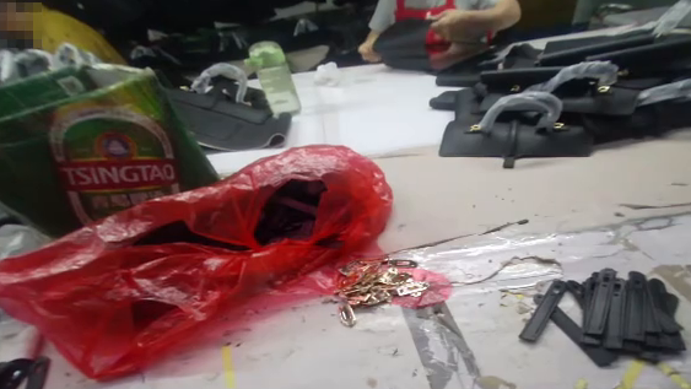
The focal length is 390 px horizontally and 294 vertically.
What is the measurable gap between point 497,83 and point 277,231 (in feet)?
2.10

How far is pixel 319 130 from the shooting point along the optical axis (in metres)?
1.09

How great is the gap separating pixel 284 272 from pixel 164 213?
16.6cm

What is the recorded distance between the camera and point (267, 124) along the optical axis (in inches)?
46.23

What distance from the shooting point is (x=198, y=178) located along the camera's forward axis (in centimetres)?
73.8

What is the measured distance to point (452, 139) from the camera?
0.86 m

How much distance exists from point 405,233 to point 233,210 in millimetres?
255

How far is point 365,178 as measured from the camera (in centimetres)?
55.6

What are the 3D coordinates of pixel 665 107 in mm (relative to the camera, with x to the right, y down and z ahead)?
(608, -214, 781)

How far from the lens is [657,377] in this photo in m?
0.30

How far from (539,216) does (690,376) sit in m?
0.34

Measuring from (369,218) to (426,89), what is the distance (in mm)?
870

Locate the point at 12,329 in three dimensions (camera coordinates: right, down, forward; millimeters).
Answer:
(-442, 237, 511)

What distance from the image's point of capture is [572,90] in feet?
2.70

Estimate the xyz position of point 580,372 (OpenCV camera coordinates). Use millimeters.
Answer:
(229, 223, 314)

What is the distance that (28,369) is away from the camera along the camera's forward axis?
43.7 centimetres

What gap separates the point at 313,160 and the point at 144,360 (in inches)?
14.97

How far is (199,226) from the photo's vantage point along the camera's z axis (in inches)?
19.09
